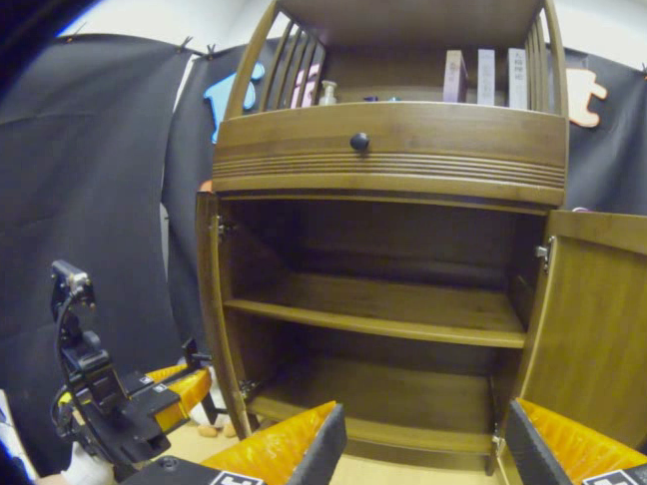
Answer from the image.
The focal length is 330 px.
Quick one: the point at [453, 202] or the point at [462, 78], which is farther out from the camera?
(a) the point at [453, 202]
(b) the point at [462, 78]
Answer: (b)
Quick one: the point at [452, 463] or the point at [625, 440], which is farther out from the camera?
(a) the point at [625, 440]
(b) the point at [452, 463]
Answer: (b)
Quick one: the point at [514, 392] or the point at [405, 216], which is farther out from the camera?
(a) the point at [514, 392]
(b) the point at [405, 216]
Answer: (b)
For this image, is the point at [360, 162] less than 0.3 m away from the camera?
(a) Yes
(b) No
Answer: (b)
The point at [625, 440] to the point at [514, 392], how far?
(a) 0.633 m
(b) 0.313 m
Answer: (b)
Please compute the straight-line distance between the point at [453, 202] and the point at [405, 216].
(a) 0.120 m
(b) 0.217 m
(c) 0.391 m
Answer: (c)
